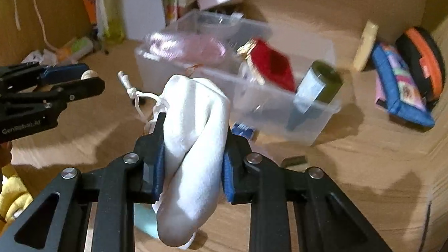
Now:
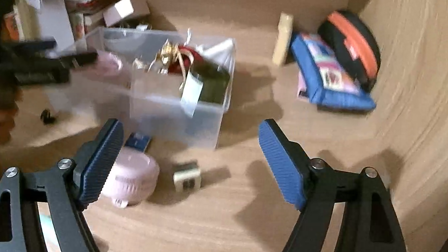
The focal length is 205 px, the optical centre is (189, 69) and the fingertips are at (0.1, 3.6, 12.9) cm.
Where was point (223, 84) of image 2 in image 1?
[338, 87]
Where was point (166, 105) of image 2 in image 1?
[276, 98]
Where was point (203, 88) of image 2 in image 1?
[323, 88]
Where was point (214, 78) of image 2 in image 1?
[330, 79]
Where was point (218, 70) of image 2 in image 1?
[333, 73]
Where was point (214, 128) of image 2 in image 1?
[316, 126]
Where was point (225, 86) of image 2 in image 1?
[338, 89]
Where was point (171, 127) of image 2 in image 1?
[274, 121]
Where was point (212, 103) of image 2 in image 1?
[324, 102]
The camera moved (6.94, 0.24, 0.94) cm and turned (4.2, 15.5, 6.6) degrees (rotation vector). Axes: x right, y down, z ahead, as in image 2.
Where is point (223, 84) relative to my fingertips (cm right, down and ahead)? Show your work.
Same point in image 1: (338, 87)
Lens distortion: too large to triangulate
Depth by eye ≈ 18.9 cm
Right of the camera = (x - centre x) * depth / focal length = (223 - 189) * 18.9 / 205 = 3.1 cm
Down from the camera = (y - centre y) * depth / focal length = (84 - 69) * 18.9 / 205 = 1.4 cm
From the fingertips = (right, down, depth) - fingertips = (3.1, 1.4, 18.9) - (0.1, 3.6, 12.9) = (3.0, -2.2, 6.0) cm
Would closing now pinch that exact spot? no
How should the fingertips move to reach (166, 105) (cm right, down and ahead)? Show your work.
Same point in image 1: (276, 98)
Lens distortion: too large to triangulate
Depth by eye ≈ 19.8 cm
Right of the camera = (x - centre x) * depth / focal length = (166 - 189) * 19.8 / 205 = -2.2 cm
Down from the camera = (y - centre y) * depth / focal length = (105 - 69) * 19.8 / 205 = 3.5 cm
From the fingertips = (right, down, depth) - fingertips = (-2.2, 3.5, 19.8) - (0.1, 3.6, 12.9) = (-2.3, -0.1, 6.9) cm
Would closing now pinch that exact spot? no
